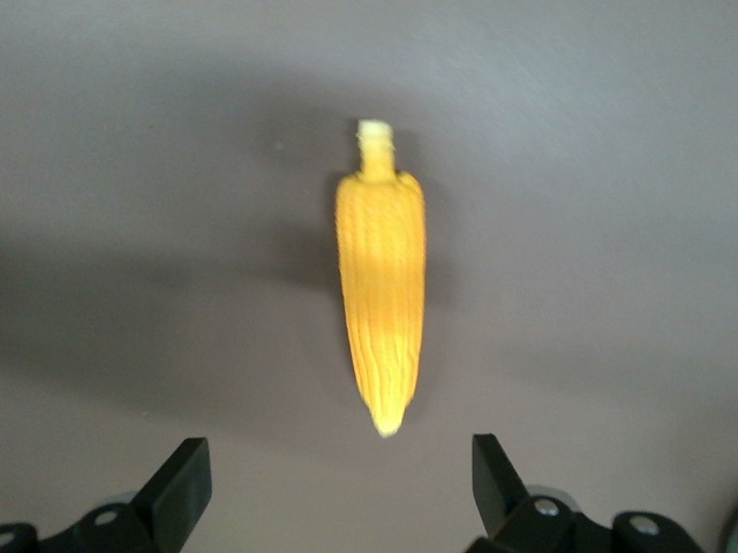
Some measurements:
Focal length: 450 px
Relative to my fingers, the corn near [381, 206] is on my right.
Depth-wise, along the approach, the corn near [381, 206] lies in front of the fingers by 85 millimeters.
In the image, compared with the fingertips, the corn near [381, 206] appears higher.
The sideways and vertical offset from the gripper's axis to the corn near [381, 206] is 16 millimeters to the right and 89 millimeters up.
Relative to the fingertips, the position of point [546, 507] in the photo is lower.
